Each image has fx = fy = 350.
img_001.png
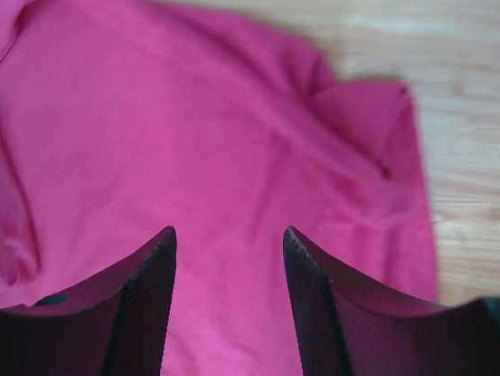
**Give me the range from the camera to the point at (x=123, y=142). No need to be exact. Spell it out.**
Ten inches.

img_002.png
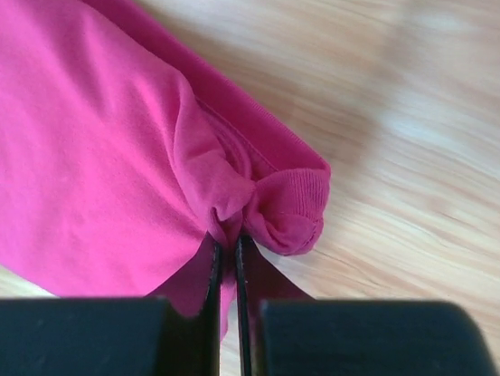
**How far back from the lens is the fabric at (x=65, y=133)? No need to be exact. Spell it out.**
Seven inches.

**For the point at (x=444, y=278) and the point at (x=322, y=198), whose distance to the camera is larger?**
The point at (x=444, y=278).

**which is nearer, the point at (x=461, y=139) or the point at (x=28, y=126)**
The point at (x=461, y=139).

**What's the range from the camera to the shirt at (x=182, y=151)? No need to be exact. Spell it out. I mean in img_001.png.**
Ten inches.

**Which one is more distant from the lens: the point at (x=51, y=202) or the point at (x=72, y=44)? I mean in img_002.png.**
The point at (x=51, y=202).

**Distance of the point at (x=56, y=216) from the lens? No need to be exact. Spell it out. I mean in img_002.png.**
Nine inches.

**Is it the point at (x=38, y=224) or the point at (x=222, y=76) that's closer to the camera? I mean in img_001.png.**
The point at (x=222, y=76).

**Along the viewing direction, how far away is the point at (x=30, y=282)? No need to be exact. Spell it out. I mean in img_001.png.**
Thirteen inches.

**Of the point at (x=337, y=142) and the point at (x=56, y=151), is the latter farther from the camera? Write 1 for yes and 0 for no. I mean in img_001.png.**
1

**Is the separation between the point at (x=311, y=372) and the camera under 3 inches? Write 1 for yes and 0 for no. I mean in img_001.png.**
0

